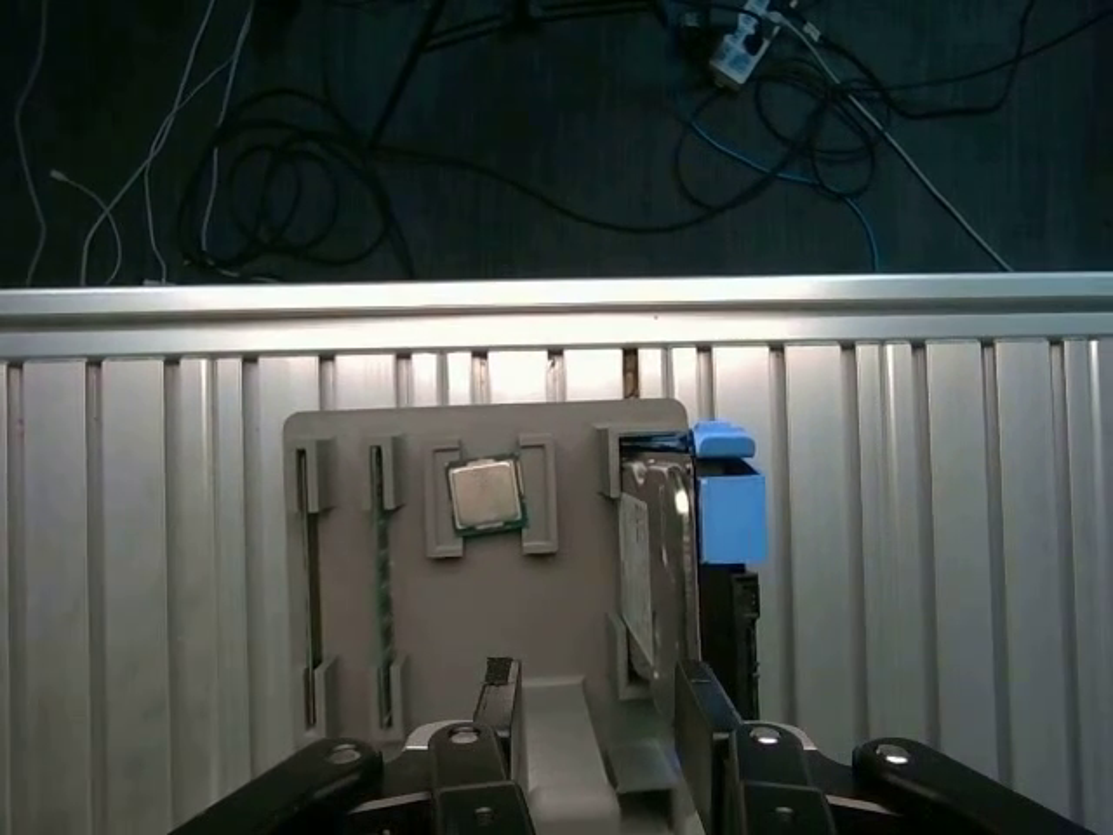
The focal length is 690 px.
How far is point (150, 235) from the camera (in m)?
1.194
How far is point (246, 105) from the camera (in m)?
1.204
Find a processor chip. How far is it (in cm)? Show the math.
Location: (484, 486)
Edge pixels: (482, 460), (491, 531)
Size in the image = sqrt((491 - 482)**2 + (531 - 460)**2) = 72 px
True size ~ 3.5 cm
Depth = focal length * true size / size in the image = 690 * 3.5 / 72 = 33.5 cm
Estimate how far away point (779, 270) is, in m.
1.231
